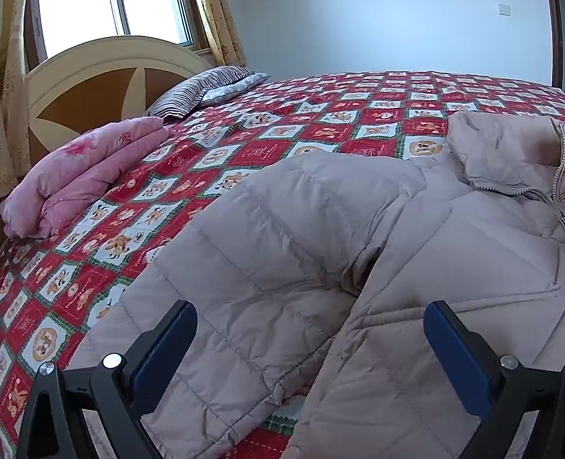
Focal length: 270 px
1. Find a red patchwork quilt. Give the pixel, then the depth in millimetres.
(329, 126), 528 millimeters
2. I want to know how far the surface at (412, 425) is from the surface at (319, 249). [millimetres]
135 millimeters.
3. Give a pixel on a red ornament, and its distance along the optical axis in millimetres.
Not found.
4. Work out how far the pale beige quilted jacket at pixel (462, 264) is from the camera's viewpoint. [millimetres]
124 millimeters.
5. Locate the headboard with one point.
(98, 86)
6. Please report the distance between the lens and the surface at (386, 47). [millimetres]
1617 millimeters.
